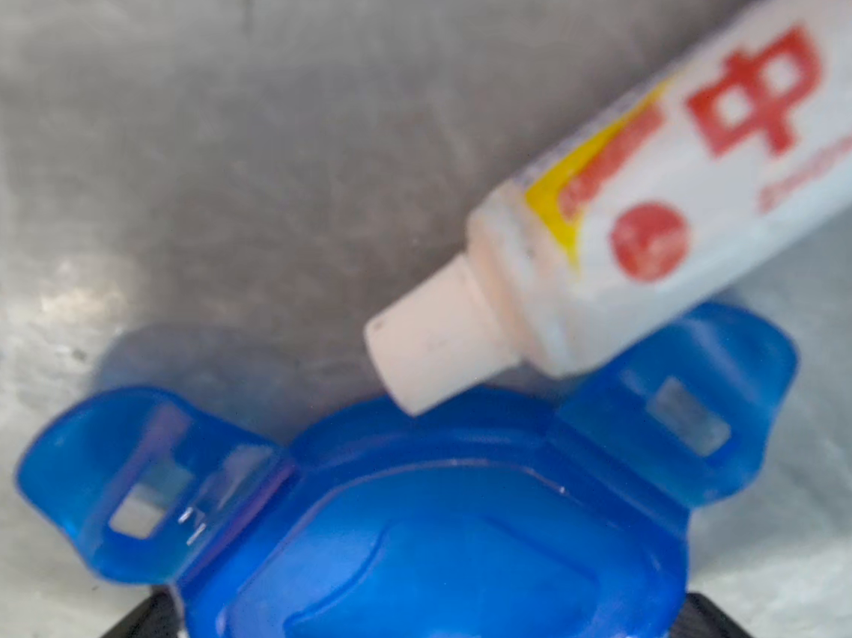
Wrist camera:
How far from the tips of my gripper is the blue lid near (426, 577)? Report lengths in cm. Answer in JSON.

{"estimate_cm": 1.9}

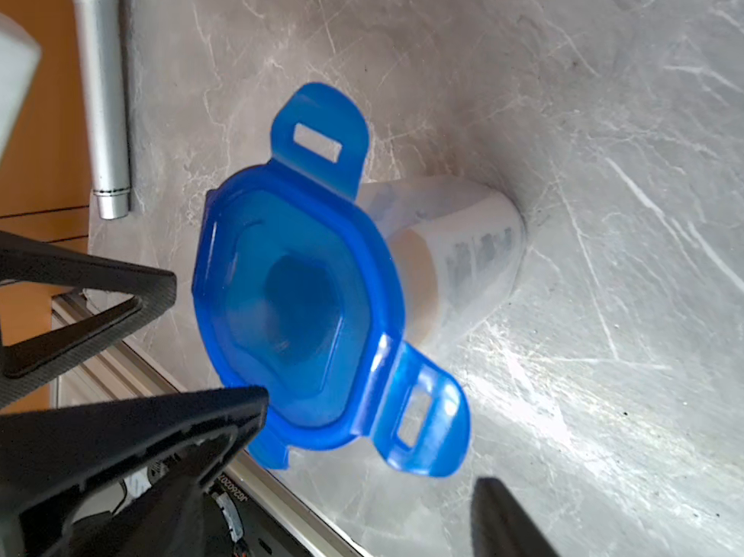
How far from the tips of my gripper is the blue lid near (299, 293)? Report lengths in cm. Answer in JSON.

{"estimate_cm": 6.6}

